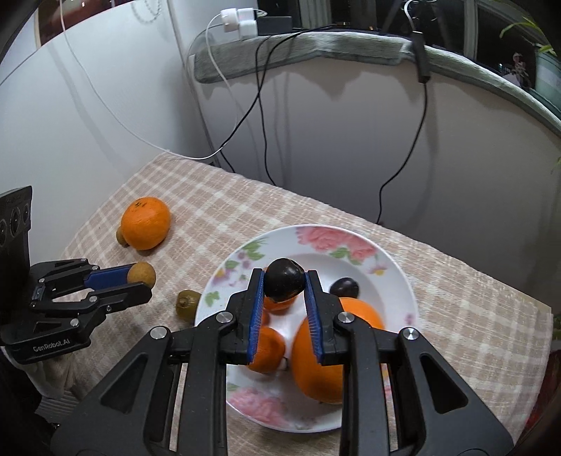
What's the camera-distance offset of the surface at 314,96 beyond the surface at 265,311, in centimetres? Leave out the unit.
12.8
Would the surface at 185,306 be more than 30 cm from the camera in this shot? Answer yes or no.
no
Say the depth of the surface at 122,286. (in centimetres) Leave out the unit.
12.3
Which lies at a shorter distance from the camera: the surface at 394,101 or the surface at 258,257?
surface at 258,257
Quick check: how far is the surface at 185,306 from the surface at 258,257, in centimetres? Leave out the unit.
8.3
